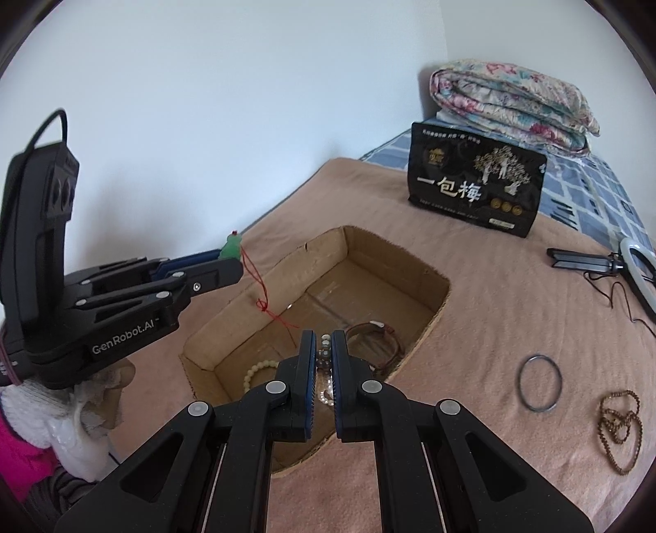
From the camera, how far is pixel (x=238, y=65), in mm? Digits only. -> 301
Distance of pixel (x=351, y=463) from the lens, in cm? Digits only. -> 18.3
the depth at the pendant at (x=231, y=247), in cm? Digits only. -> 17.7
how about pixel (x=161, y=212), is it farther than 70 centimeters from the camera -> no
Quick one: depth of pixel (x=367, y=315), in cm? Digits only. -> 28.6
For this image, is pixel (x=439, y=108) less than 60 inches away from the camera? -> yes
